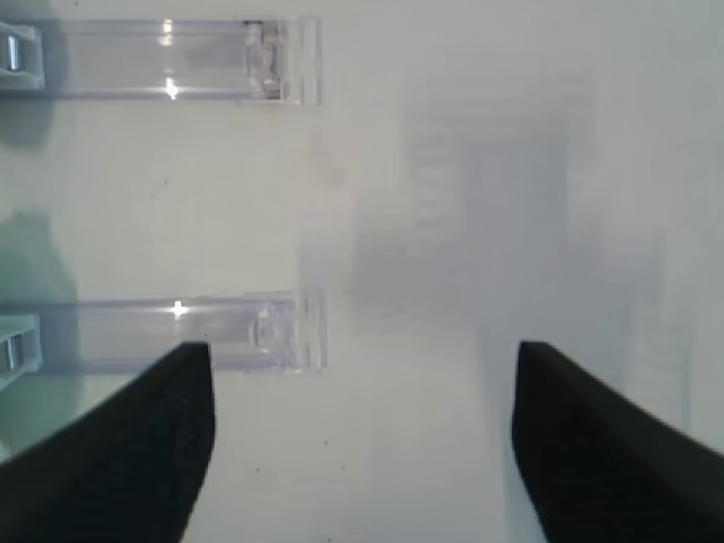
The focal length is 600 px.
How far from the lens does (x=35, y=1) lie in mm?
257

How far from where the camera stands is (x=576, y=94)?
0.895ft

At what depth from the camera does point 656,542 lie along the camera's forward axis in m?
0.069

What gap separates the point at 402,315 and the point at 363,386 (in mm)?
38

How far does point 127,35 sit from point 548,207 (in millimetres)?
203

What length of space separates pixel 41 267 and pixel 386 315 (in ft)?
0.517

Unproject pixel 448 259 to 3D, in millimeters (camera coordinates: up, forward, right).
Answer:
(6, 282, 41)

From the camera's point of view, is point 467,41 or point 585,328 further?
point 585,328

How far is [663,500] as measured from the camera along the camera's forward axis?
6.8 centimetres

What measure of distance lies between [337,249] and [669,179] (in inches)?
6.21

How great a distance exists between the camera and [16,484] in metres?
0.071

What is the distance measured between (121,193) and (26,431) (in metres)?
0.119

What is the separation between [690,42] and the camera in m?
0.271

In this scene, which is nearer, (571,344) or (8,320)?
(8,320)

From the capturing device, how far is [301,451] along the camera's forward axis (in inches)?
11.45

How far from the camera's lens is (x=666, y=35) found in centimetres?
27.0

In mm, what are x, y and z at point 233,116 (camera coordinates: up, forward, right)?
(69, 268, -57)

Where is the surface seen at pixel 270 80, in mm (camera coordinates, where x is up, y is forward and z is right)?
(85, 266, -41)

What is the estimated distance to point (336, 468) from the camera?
0.293 m

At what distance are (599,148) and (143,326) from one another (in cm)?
22.6

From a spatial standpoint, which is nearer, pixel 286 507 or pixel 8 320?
pixel 8 320
